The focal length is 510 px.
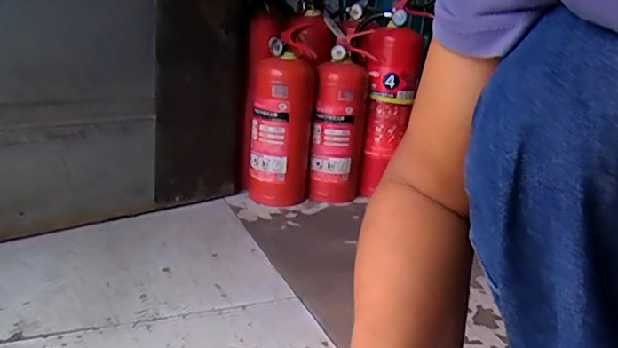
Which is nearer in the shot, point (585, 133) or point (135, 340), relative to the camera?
point (585, 133)

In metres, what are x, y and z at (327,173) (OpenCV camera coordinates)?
(0.041, -0.001, 1.144)

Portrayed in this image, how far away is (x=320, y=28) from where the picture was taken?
1.16m

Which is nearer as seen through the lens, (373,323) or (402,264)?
(373,323)

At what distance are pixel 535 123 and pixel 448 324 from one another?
0.15m

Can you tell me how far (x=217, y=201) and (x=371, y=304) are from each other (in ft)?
2.79

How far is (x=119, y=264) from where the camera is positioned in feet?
2.68

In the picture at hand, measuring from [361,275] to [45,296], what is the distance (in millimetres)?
568

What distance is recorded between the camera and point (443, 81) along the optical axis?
0.960 feet

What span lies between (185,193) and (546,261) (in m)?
0.93

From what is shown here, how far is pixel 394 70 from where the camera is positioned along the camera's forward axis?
113.2 centimetres

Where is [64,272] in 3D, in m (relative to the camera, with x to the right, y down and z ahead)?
(-0.374, 0.150, 0.777)

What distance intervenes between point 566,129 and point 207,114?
924mm

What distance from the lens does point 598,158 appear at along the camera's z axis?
0.611 feet

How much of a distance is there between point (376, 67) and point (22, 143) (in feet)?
2.33

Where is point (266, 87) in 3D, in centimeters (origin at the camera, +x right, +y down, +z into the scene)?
(-8.8, -18.1, 106.4)

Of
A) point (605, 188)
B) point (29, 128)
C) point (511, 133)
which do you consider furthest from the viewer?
point (29, 128)

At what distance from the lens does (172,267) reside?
0.81 meters

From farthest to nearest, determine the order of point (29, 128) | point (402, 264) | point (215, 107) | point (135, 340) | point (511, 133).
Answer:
point (215, 107) > point (29, 128) > point (135, 340) > point (402, 264) > point (511, 133)

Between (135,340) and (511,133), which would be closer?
(511,133)

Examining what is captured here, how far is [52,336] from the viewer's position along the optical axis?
0.62 meters

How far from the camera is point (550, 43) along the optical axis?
0.695 ft

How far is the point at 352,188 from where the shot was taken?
1176mm
